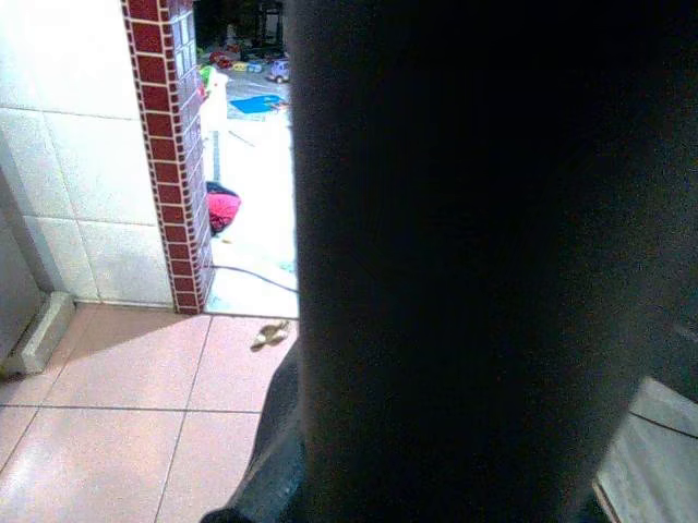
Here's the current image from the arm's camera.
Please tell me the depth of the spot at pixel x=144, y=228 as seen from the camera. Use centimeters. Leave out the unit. 98.0
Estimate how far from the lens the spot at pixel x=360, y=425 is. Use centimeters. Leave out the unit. 7.0
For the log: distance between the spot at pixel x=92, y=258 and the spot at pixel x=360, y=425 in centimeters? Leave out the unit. 115.0
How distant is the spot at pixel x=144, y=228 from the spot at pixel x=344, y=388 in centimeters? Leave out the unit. 102.0
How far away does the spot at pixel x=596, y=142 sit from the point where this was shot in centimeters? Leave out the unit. 5.5
